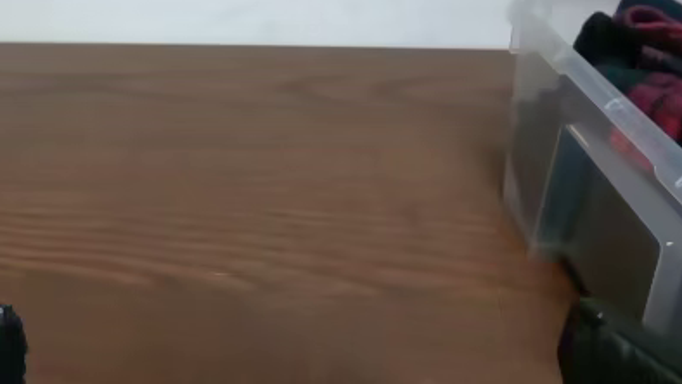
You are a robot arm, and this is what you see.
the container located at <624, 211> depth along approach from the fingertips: 13.4 centimeters
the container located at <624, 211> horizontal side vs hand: Right
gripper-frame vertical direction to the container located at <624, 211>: Down
